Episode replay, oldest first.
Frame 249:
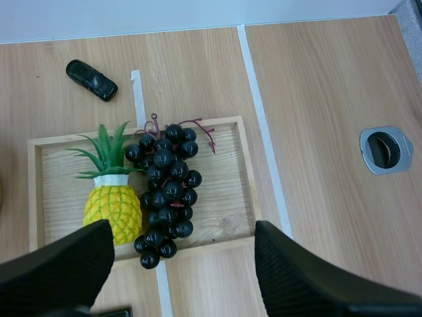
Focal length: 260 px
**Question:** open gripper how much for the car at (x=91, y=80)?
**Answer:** 2.7 centimetres

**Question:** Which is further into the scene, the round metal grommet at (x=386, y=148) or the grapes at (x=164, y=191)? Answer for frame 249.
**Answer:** The round metal grommet

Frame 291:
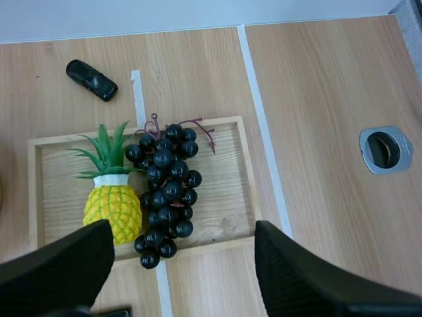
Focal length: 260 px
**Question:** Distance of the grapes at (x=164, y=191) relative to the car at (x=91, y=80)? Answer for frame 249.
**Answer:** 18.2 centimetres

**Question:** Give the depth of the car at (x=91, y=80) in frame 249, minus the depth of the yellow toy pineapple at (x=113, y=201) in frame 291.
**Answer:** 6.9 centimetres

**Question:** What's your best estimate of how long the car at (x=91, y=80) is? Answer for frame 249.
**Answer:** 7.0 centimetres

